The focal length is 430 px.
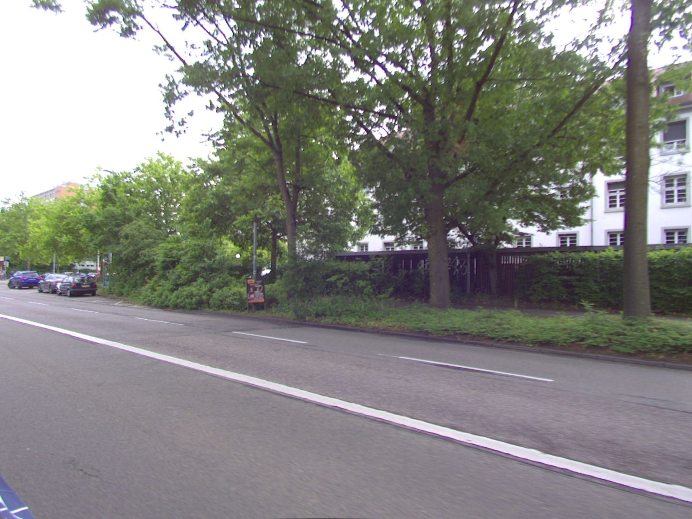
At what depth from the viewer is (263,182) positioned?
19048 millimetres

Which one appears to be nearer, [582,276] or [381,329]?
[381,329]

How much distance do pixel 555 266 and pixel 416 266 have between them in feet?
22.0

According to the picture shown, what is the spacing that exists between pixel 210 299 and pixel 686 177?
93.6 ft

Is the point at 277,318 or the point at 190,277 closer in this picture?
the point at 277,318

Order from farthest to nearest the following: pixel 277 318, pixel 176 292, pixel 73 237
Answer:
1. pixel 73 237
2. pixel 176 292
3. pixel 277 318

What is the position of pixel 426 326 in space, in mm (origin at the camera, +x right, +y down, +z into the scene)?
(2023, 1654, 11066)

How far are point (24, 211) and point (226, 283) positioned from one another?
204 feet

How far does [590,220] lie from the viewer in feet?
61.7

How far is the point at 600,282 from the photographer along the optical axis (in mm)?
18272

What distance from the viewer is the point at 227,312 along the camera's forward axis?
642 inches

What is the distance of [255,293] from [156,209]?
23596 mm

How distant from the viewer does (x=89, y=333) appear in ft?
33.5

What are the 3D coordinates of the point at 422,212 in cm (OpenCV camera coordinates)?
(237, -143, 1356)

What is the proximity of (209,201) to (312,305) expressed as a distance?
14834 millimetres

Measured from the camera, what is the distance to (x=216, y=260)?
740 inches

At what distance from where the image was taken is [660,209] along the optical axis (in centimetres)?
2758

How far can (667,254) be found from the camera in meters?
15.5

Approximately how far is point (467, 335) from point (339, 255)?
610 cm

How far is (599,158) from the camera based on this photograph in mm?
15786

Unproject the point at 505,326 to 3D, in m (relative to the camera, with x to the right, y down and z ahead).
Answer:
(3.73, 1.52, 10.30)

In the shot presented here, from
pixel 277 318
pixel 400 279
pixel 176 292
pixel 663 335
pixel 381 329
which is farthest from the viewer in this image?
pixel 400 279

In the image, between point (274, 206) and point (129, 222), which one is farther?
point (129, 222)
